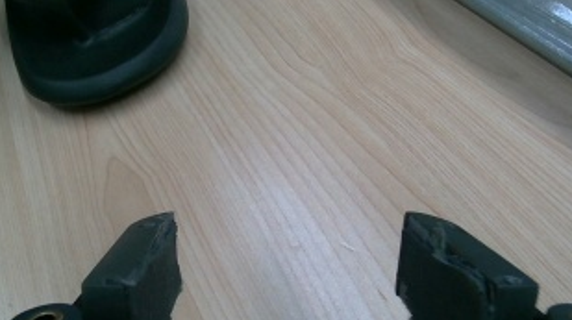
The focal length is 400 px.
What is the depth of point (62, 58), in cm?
23.8
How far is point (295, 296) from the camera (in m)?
0.169
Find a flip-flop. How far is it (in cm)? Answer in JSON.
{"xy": [95, 45], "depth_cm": 24.1}
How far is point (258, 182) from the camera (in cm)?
20.0
